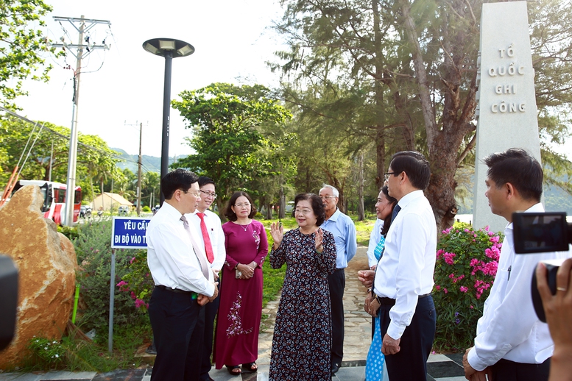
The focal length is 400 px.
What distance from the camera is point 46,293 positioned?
375 centimetres

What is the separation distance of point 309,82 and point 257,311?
22.0 feet

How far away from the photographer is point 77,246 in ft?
18.5

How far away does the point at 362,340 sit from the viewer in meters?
4.93

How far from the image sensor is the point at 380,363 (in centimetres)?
264

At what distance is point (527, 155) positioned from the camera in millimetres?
1849

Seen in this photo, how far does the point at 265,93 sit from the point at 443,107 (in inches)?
161

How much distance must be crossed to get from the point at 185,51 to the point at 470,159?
916 centimetres

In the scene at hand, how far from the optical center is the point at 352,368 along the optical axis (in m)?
3.98

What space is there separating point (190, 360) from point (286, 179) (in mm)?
25916

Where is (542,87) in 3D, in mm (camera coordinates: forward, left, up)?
(7898, -5028, 2030)

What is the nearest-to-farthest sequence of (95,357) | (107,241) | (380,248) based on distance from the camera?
1. (380,248)
2. (95,357)
3. (107,241)

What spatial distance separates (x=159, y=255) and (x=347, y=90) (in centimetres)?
702

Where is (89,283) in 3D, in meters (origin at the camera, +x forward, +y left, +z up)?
(4.53, 2.21, -1.05)

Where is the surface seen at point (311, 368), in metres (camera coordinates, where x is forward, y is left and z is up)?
(3.21, -0.21, -1.43)

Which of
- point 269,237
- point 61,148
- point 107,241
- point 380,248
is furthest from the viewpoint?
point 61,148

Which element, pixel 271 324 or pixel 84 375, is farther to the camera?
pixel 271 324

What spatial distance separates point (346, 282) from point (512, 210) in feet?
22.8

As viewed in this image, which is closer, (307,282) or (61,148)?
(307,282)

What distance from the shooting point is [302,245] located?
3439mm

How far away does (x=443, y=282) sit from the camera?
454cm

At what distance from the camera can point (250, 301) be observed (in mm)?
4137

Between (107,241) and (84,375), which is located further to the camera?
(107,241)
